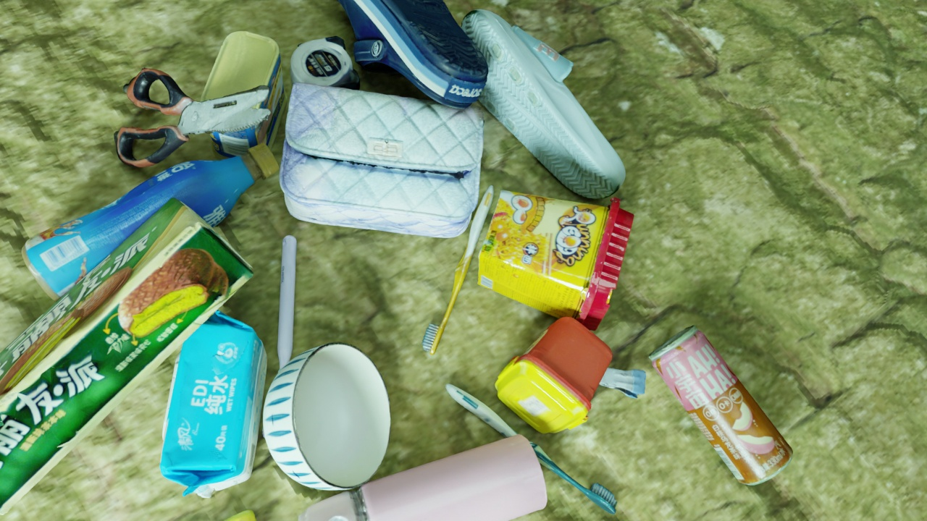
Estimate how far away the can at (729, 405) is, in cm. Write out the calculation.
Endpoints: (670, 339), (773, 476)
Physical size: about 16.3 cm
Size in the image = sqrt((773 - 670)^2 + (476 - 339)^2) = 171 px
Focal length: about 660 px
Depth = focal length * physical size / size in the image = 660 * 16.3 / 171 = 62.9 cm
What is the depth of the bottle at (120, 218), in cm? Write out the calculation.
Endpoints: (29, 270), (275, 158)
Physical size: about 24.1 cm
Size in the image = sqrt((275 - 29)^2 + (270 - 158)^2) = 270 px
Depth = focal length * physical size / size in the image = 660 * 24.1 / 270 = 58.9 cm
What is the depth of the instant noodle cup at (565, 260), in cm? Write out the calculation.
Endpoints: (489, 224), (620, 270)
Physical size: about 13.2 cm
Size in the image = sqrt((620 - 489)^2 + (270 - 224)^2) = 139 px
Depth = focal length * physical size / size in the image = 660 * 13.2 / 139 = 62.7 cm
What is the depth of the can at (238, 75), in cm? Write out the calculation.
Endpoints: (232, 32), (244, 153)
Physical size: about 11.7 cm
Size in the image = sqrt((244 - 232)^2 + (153 - 32)^2) = 122 px
Depth = focal length * physical size / size in the image = 660 * 11.7 / 122 = 63.3 cm
